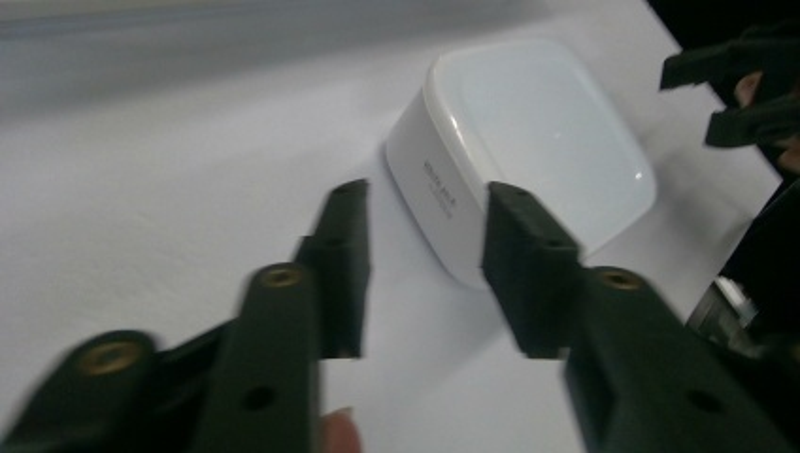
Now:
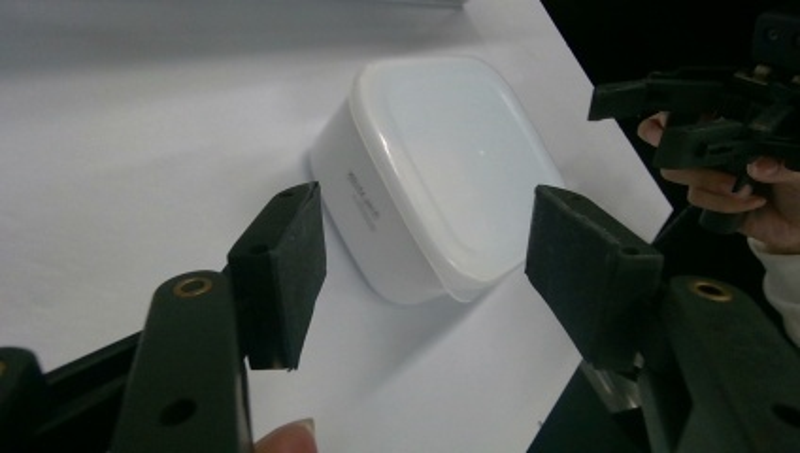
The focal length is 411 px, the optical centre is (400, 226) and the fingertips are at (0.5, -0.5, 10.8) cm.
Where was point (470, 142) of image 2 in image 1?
[546, 125]
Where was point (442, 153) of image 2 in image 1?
[517, 138]
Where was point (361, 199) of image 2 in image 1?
[437, 188]
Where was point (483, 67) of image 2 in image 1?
[557, 46]
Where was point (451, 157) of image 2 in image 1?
[526, 141]
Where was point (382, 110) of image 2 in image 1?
[455, 99]
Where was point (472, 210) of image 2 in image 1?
[549, 193]
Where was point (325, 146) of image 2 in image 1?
[400, 137]
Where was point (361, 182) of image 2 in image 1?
[436, 171]
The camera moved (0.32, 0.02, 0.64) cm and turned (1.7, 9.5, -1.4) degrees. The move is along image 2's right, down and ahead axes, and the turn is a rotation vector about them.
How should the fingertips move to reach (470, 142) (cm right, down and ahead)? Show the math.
In image 1: (546, 125)
Lens distortion: small
Without the rotation = (546, 125) rotated by (-1.7, -9.5, 1.4) degrees = (474, 145)
Disparity in x = 474 - 470 = 4 px, too small to triangulate
Estimated depth ~ 20.0 cm
Right of the camera = (x - centre x) * depth / focal length = (470 - 400) * 20.0 / 411 = 3.4 cm
Down from the camera = (y - centre y) * depth / focal length = (142 - 226) * 20.0 / 411 = -4.1 cm
Offset = (right, down, depth) - fingertips = (3.4, -4.1, 20.0) - (0.5, -0.5, 10.8) = (2.9, -3.6, 9.2) cm
Between the fingers? no
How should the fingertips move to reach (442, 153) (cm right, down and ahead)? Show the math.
In image 1: (517, 138)
Lens distortion: small
Without the rotation = (517, 138) rotated by (-1.7, -9.5, 1.4) degrees = (447, 155)
Disparity in x = 447 - 442 = 5 px, too small to triangulate
Estimated depth ~ 18.3 cm
Right of the camera = (x - centre x) * depth / focal length = (442 - 400) * 18.3 / 411 = 1.9 cm
Down from the camera = (y - centre y) * depth / focal length = (153 - 226) * 18.3 / 411 = -3.3 cm
Offset = (right, down, depth) - fingertips = (1.9, -3.3, 18.3) - (0.5, -0.5, 10.8) = (1.4, -2.8, 7.5) cm
Between the fingers? no
